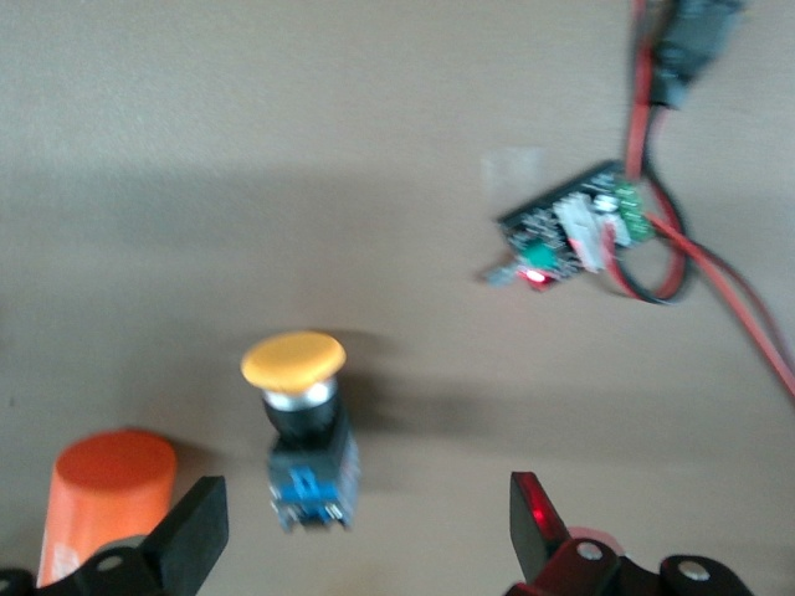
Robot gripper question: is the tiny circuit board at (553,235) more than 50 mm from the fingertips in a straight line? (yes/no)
yes
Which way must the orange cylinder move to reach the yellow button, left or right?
right
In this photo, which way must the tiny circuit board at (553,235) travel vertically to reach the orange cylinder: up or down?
down
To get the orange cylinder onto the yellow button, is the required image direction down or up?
up
